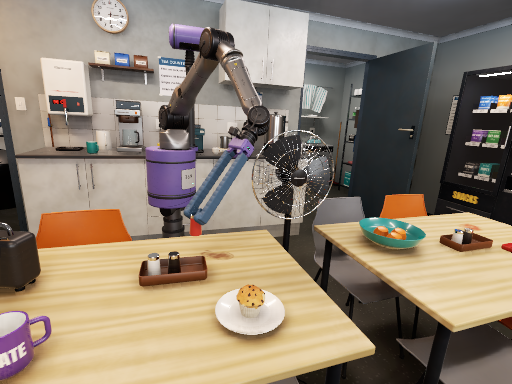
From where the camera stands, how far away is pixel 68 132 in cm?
264.0

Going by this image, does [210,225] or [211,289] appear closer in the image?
[211,289]

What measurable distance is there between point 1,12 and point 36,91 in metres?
0.629

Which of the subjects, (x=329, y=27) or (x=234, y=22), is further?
(x=329, y=27)

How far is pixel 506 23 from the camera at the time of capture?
2.983m

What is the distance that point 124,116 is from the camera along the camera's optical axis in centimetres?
244.2

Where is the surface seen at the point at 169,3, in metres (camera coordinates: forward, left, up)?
(2.641, 0.830, 1.808)

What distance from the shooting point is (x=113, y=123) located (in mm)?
2739

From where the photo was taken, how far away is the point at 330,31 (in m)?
3.210

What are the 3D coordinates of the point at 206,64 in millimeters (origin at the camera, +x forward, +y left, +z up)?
(1218, 219, 564)

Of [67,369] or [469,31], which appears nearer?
[67,369]

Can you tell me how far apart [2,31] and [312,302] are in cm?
322.3

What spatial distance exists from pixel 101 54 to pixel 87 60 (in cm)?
20.4

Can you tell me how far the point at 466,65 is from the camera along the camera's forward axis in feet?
11.159

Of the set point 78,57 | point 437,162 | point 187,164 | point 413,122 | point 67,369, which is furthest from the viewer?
point 437,162

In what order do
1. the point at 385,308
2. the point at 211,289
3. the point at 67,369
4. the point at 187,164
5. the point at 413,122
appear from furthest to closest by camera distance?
1. the point at 413,122
2. the point at 385,308
3. the point at 187,164
4. the point at 211,289
5. the point at 67,369

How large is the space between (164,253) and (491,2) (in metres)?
3.636

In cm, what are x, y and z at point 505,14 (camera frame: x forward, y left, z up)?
(285.6, -258.9, 184.2)

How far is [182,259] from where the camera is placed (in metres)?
0.921

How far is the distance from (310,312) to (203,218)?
0.418m

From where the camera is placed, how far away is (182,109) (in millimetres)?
1471

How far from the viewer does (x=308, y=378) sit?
137.1cm

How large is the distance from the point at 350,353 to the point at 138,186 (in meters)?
2.230
